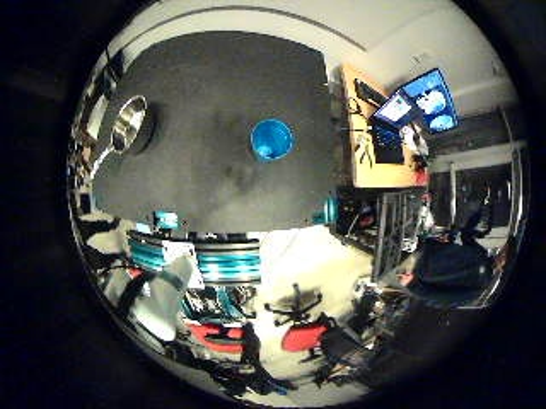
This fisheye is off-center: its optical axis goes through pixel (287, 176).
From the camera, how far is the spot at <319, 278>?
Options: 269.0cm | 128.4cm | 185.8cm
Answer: 128.4cm
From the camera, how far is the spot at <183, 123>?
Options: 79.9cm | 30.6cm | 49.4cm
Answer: 30.6cm
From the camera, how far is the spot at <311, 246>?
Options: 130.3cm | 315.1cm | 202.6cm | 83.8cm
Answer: 130.3cm
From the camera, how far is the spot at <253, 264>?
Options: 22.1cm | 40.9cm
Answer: 40.9cm
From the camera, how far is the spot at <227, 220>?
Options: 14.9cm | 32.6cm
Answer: 32.6cm
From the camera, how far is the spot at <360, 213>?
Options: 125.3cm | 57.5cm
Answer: 125.3cm
